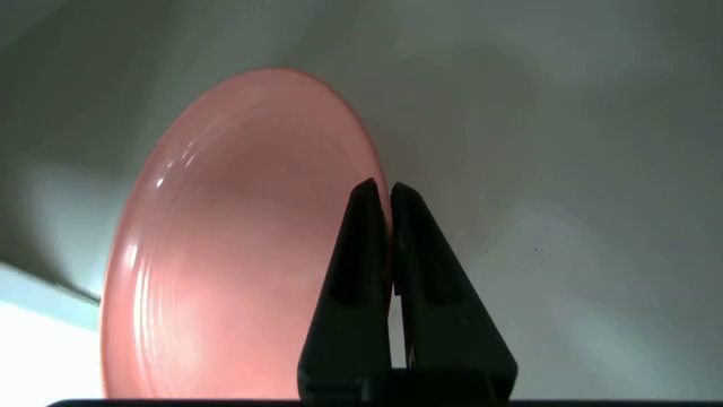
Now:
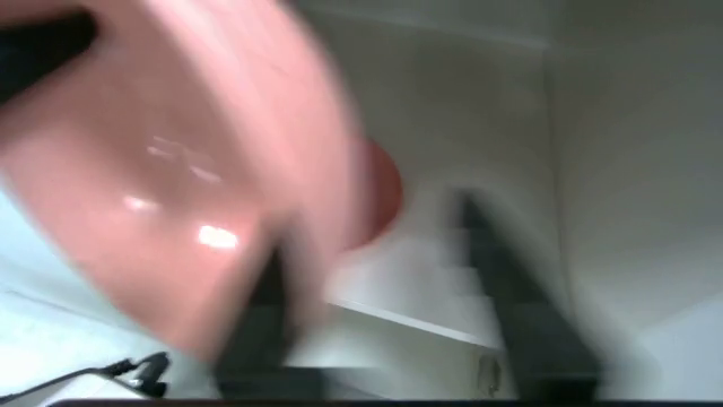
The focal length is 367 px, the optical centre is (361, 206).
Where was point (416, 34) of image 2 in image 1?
out of view
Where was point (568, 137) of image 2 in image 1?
out of view
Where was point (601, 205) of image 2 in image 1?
out of view
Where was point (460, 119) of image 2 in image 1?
[548, 42]
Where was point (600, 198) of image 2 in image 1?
out of view
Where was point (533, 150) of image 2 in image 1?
[713, 82]
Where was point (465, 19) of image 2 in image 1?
out of view
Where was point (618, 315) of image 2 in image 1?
out of view
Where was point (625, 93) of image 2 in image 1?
out of view
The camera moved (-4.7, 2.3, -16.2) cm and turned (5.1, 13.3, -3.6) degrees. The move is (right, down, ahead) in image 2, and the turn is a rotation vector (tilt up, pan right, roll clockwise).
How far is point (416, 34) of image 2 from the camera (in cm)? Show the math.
Same point in image 1: out of view, so can't triangulate
Depth by eye ≈ 53.5 cm
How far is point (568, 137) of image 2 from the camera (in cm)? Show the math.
Same point in image 1: out of view, so can't triangulate
Depth by eye ≈ 39.0 cm
